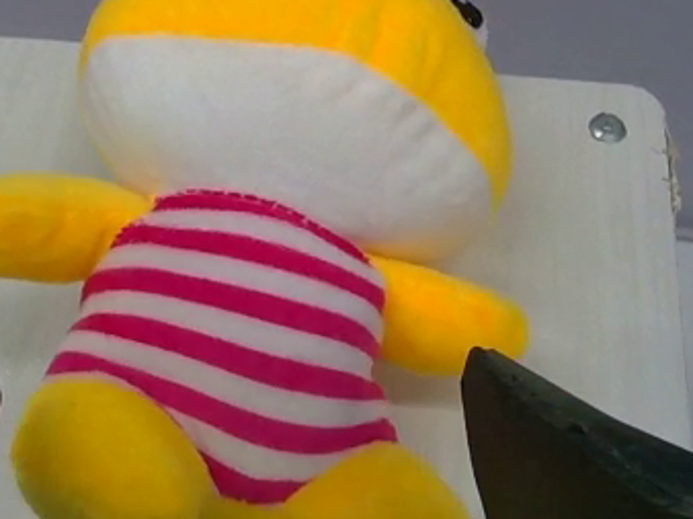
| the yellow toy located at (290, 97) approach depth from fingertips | 0.066 metres. |
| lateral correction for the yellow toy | 0.013 metres right. |
